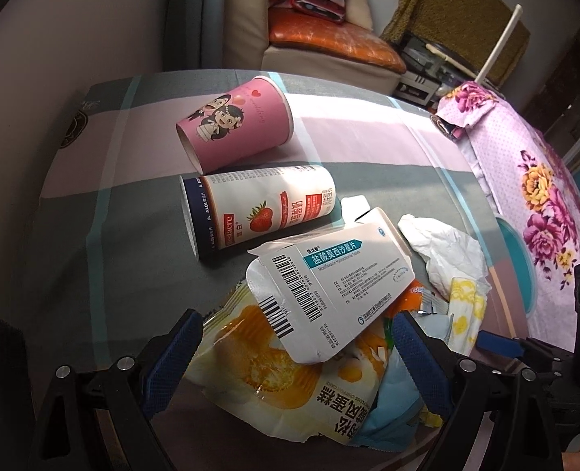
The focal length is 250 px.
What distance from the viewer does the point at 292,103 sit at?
0.292m

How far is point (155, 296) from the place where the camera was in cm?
15.6

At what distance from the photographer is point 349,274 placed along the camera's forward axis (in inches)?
5.64

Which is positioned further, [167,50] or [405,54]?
[405,54]

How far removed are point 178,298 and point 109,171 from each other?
0.149 meters

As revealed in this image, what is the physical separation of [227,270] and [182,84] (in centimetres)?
27.4

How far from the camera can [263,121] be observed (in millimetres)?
187

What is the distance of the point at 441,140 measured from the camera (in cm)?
35.7

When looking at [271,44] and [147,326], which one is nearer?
[147,326]

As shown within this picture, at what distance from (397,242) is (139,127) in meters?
0.291

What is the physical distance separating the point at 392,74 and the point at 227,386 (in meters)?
1.221

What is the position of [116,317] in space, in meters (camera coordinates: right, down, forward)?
(-0.126, 0.058, 0.141)

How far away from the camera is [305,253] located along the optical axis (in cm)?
13.5

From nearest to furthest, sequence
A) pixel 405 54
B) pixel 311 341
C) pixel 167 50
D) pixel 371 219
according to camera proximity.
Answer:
pixel 311 341 < pixel 371 219 < pixel 167 50 < pixel 405 54

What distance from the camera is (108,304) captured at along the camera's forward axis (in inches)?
5.64

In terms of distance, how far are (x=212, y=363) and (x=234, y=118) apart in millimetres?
173

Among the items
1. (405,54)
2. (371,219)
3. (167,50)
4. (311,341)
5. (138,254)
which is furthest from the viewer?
(405,54)

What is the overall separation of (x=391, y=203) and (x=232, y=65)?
865mm

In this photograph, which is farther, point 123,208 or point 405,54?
point 405,54

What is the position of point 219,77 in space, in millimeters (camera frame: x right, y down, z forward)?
(-101, -225, 294)

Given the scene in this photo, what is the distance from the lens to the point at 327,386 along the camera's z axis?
0.431ft

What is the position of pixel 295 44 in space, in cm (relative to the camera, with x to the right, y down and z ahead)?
(1.7, -71.4, 73.2)

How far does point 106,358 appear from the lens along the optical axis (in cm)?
12.5
